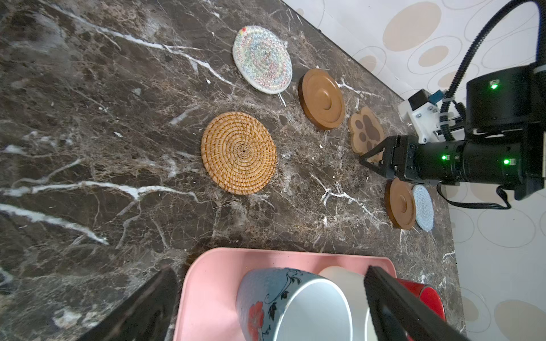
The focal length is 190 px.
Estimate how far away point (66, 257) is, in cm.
16.0
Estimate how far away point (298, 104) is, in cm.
33.2
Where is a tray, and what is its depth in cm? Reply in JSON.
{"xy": [207, 321], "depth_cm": 20.1}
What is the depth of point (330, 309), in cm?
17.6
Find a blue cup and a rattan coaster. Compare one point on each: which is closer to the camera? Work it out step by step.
Blue cup: at (311, 313), depth ≈ 19.1 cm
Rattan coaster: at (237, 146), depth ≈ 25.4 cm
Comparison: 19.1 < 25.4
Answer: blue cup
